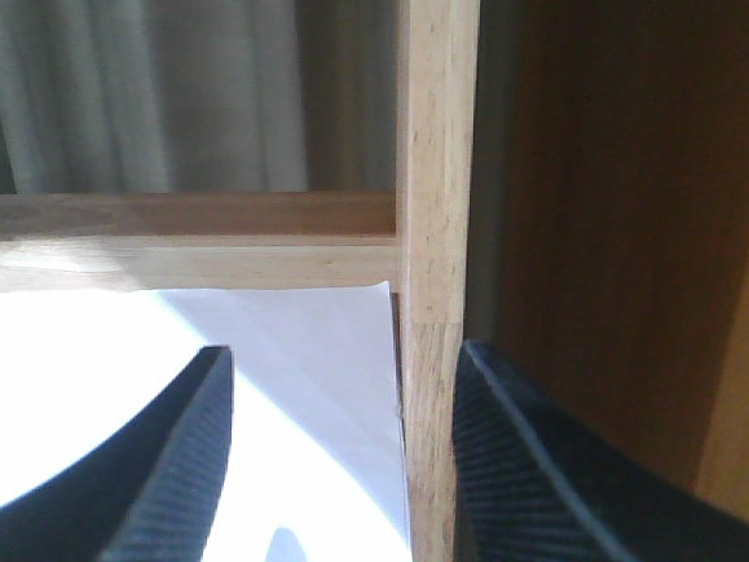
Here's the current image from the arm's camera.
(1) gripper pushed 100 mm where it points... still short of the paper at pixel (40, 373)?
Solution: yes
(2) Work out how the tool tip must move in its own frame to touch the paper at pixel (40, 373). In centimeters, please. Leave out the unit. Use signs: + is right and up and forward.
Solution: (-13.2, -8.9, 14.1)
